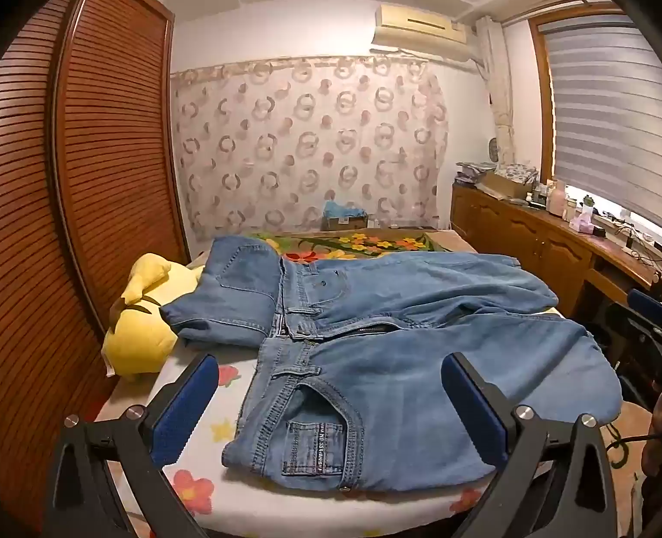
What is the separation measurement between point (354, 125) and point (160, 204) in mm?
1567

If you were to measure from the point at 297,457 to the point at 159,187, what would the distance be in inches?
47.02

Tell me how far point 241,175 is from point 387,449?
2.14 meters

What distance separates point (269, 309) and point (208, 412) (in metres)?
0.18

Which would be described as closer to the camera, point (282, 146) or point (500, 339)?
point (500, 339)

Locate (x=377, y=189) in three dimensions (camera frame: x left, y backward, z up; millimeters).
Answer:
(-389, -2141, 663)

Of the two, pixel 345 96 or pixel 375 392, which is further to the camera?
pixel 345 96

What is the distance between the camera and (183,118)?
66.44 inches

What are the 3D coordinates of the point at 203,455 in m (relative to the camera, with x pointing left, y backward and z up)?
(0.125, -0.190, -0.178)

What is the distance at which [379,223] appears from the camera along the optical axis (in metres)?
2.25

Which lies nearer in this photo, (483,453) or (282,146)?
(483,453)

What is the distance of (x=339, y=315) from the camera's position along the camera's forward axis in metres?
0.39

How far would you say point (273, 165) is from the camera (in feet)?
6.48

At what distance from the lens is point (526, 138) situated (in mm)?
1548

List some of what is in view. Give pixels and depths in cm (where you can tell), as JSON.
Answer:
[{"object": "wooden wardrobe", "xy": [77, 166]}, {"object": "bed", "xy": [232, 494], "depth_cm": 15.9}, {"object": "yellow plush toy", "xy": [142, 321], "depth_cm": 47.2}]

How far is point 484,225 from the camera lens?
5.948 ft

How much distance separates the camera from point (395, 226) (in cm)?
225.4

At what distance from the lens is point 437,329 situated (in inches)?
13.13
